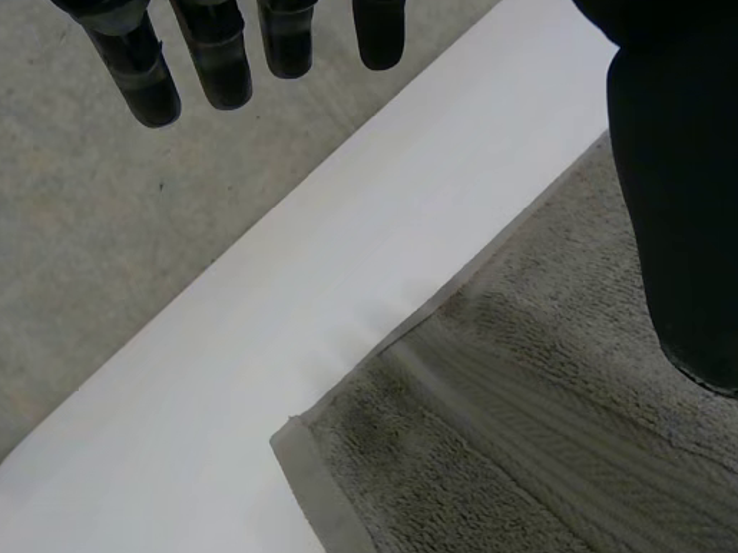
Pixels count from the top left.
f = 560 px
From the point at [92, 460] to the bench near [201, 421] it is 14.2 centimeters.
The point at [53, 37] sits 55.5 centimeters from the camera.
Looking at the bench near [201, 421] and the point at [5, 487], the one further back is the point at [5, 487].
The range from the camera to the point at [92, 460] is 47.5 centimeters.
From the viewpoint of this photo, the point at [307, 430] is 31.4 centimeters away.
The camera sees the point at [374, 191] at a depth of 50.2 centimeters.
The point at [284, 102] lies at roughly 65.2 centimeters from the camera.
